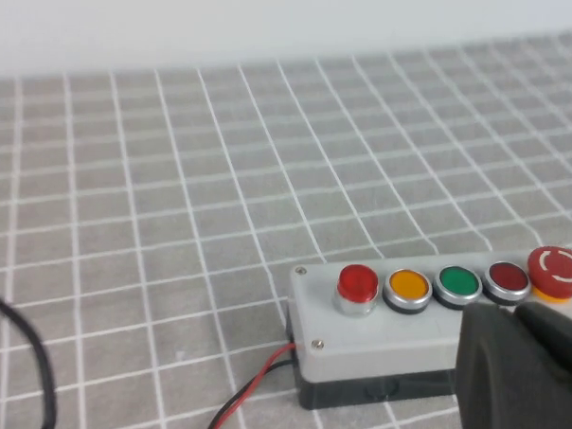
Pixel (332, 217) is how far from the camera? (in inches) A rough figure will do.
Answer: 20 inches
Pixel (415, 169) is how far from the camera? (in inches) A rough figure will do.
Answer: 23 inches
Pixel (81, 54) is how far from the camera? (in inches) A rough figure will do.
Answer: 26 inches
Pixel (296, 163) is how far from the camera? (in inches) A rough figure will do.
Answer: 23 inches
Pixel (376, 250) is how far from the camera? (in inches) A rough figure will do.
Answer: 19 inches
Pixel (505, 112) is how far from the camera? (in inches) A rough figure will do.
Answer: 26 inches
How long would a straight line from pixel (505, 112) to pixel (296, 163) be? (in inches) A rough figure will do.
Answer: 10 inches
From the camera, how far is pixel (396, 62)? (in inches) A rough figure will do.
Answer: 29 inches
